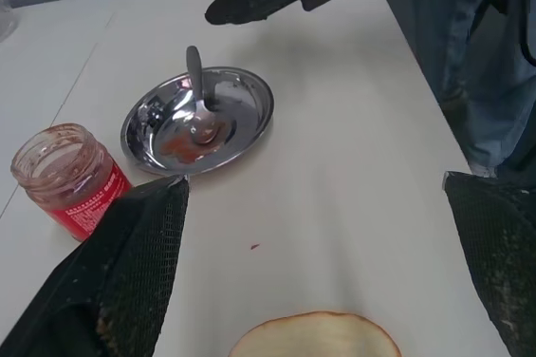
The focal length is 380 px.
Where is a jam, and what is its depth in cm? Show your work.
Pixel: (68, 183)
Edges: (41, 207), (98, 141)
Span in pixels = sqrt((98 - 41)^2 + (207 - 141)^2) = 87 px
Actual span ≈ 5.6 cm
Distance from the camera = focal length * actual span / span in pixels = 380 * 5.6 / 87 = 24.5 cm
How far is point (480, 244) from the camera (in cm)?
8.2
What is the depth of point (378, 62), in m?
0.393
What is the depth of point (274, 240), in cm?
26.8
